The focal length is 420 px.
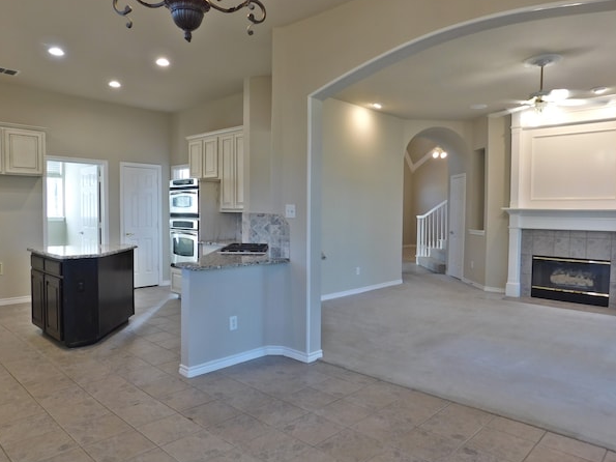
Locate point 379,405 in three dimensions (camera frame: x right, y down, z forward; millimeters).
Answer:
(485, 1184, 2830)

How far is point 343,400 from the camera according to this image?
2.91 m

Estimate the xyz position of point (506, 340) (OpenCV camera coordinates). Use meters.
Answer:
(2.05, 1.13, 4.30)

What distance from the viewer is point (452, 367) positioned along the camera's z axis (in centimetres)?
353

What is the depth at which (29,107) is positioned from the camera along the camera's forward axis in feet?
19.3

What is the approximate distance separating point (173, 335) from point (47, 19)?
10.5 ft

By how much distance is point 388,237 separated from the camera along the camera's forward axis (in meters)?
7.20

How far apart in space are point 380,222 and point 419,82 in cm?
255

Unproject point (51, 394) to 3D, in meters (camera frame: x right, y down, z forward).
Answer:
(-1.85, 1.18, 3.01)

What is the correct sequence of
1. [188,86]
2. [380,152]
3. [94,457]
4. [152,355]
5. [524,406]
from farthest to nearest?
[380,152] > [188,86] > [152,355] > [524,406] > [94,457]

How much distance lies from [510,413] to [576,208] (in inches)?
170

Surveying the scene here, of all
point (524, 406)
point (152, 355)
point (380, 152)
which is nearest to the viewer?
point (524, 406)

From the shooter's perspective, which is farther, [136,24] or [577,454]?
[136,24]

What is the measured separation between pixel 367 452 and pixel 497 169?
18.9ft

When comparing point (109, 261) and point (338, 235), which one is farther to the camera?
point (338, 235)

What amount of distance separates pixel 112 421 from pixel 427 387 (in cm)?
217

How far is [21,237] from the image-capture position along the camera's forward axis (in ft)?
19.3

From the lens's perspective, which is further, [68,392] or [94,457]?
[68,392]

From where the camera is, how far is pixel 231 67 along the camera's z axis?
196 inches

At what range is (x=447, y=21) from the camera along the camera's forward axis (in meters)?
2.69

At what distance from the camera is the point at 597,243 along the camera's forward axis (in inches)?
233

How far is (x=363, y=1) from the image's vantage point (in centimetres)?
323

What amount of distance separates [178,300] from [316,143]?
3.61 m
